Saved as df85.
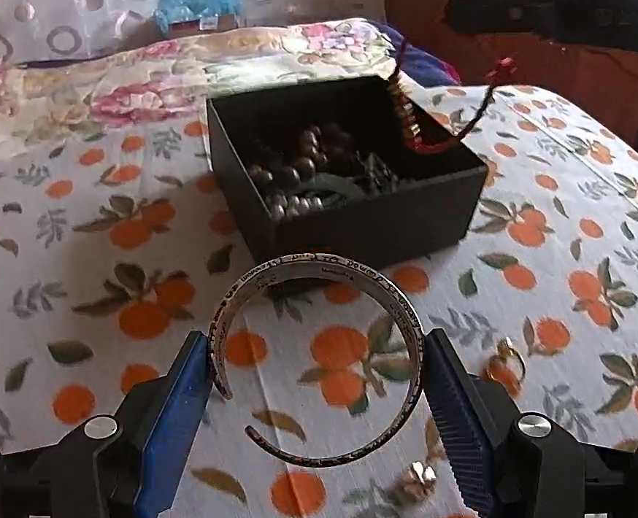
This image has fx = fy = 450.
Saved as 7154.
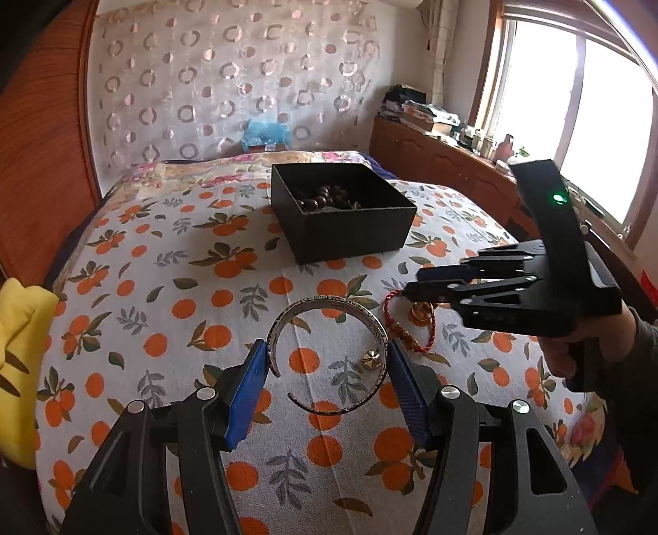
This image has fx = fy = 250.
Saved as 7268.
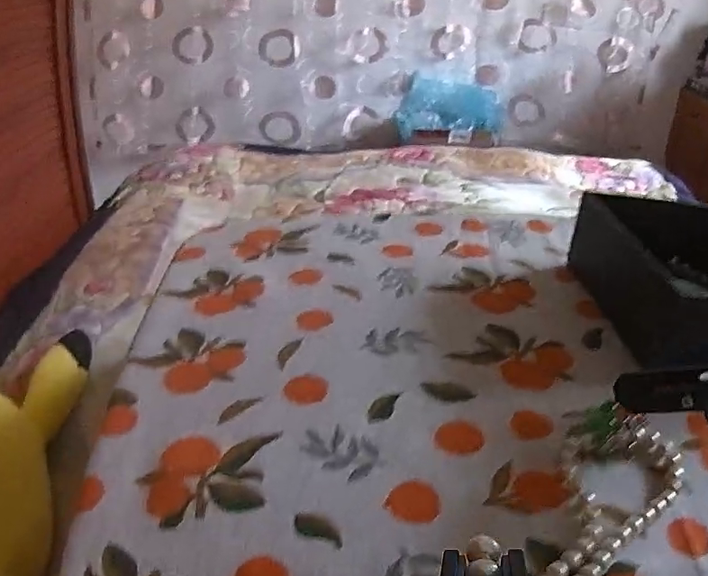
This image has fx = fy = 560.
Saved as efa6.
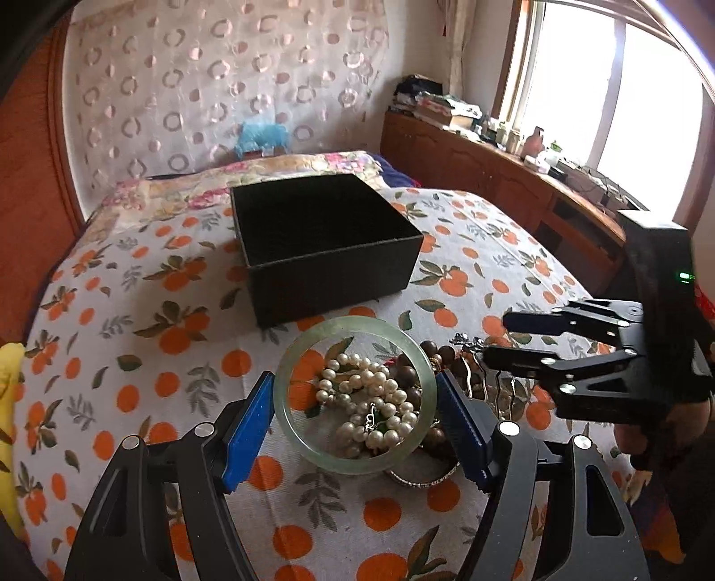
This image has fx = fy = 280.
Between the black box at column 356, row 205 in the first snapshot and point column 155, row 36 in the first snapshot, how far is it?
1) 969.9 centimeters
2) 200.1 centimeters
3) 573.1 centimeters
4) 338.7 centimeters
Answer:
2) 200.1 centimeters
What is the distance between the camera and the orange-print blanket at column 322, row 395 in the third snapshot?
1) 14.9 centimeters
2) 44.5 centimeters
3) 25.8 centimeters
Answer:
3) 25.8 centimeters
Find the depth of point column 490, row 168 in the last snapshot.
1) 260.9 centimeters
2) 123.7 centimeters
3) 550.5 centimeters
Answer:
2) 123.7 centimeters
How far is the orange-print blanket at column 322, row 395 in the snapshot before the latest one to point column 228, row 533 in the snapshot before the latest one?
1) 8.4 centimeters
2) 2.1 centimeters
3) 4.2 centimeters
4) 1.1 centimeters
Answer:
1) 8.4 centimeters
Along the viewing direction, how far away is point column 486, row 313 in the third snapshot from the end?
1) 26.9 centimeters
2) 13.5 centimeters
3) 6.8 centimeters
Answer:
2) 13.5 centimeters
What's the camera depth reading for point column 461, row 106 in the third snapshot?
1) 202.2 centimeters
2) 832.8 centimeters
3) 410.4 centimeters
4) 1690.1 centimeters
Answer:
1) 202.2 centimeters
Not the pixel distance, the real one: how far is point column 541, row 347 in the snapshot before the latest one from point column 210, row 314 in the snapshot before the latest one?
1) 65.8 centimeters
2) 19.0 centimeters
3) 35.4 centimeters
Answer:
2) 19.0 centimeters
